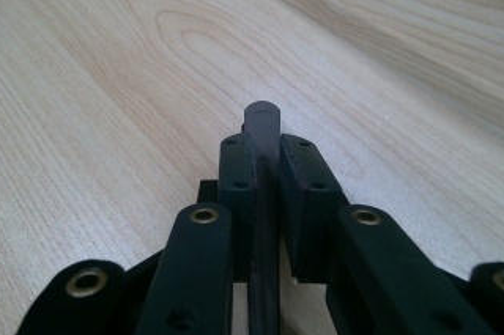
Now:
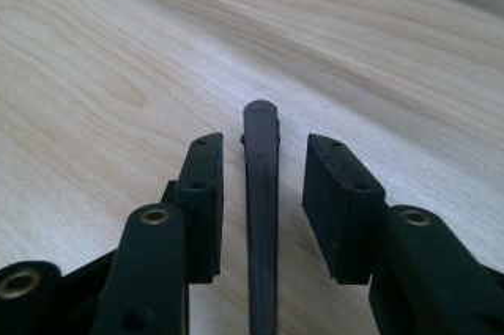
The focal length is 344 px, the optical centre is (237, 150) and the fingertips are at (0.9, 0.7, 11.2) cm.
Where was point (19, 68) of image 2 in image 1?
[203, 99]
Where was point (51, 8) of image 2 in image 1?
[244, 40]
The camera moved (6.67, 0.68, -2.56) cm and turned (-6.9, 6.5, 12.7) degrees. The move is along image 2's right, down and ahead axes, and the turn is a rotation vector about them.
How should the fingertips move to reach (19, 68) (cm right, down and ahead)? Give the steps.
Match in image 1: (203, 99)
Lens distortion: small
Without the rotation = (203, 99) rotated by (6.9, -6.5, -12.7) degrees = (146, 68)
Shift in x = 146 - 19 = 127 px
Pixels from centre = 146 - 237 = -91 px
Depth = (focal length * move right - pixels from centre * move ahead) / shift = (344 * 6.67 - (-91) * (-2.56)) / 127 = (2294.48 - 232.96) / 127 = 2061.52 / 127 = 16.2 cm
Right of the camera = (x - centre x) * depth / focal length = (19 - 237) * 16.2 / 344 = -10.3 cm
Down from the camera = (y - centre y) * depth / focal length = (68 - 150) * 16.2 / 344 = -3.9 cm
From the fingertips = (right, down, depth) - fingertips = (-10.3, -3.9, 16.2) - (0.9, 0.7, 11.2) = (-11.2, -4.6, 5.0) cm
Between the fingers? no
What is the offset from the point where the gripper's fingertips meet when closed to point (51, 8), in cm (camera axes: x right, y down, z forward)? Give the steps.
Match in image 1: (244, 40)
Lens distortion: small
Without the rotation = (244, 40) rotated by (6.9, -6.5, -12.7) degrees = (174, -3)
Shift in x = 174 - 51 = 123 px
Pixels from centre = 174 - 237 = -63 px
Depth = (focal length * move right - pixels from centre * move ahead) / shift = (344 * 6.67 - (-63) * (-2.56)) / 123 = (2294.48 - 161.28) / 123 = 2133.2 / 123 = 17.3 cm
Right of the camera ≈ -9.5 cm
Down from the camera ≈ -7.2 cm
From the fingertips = (right, down, depth) - fingertips = (-9.5, -7.2, 17.3) - (0.9, 0.7, 11.2) = (-10.4, -7.9, 6.1) cm
Between the fingers? no
